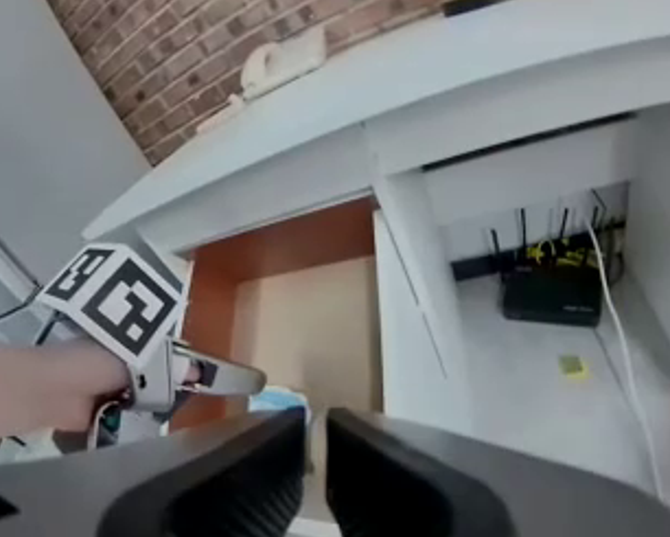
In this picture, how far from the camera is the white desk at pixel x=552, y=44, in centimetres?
15.1 centimetres
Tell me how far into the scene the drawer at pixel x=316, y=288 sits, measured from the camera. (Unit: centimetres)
46.5 centimetres
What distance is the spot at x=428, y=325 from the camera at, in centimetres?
43.2 centimetres
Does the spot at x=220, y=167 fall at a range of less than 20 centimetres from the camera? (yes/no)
no
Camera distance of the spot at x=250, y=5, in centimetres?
61.6 centimetres
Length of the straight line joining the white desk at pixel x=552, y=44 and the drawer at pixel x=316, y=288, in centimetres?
38.4 centimetres
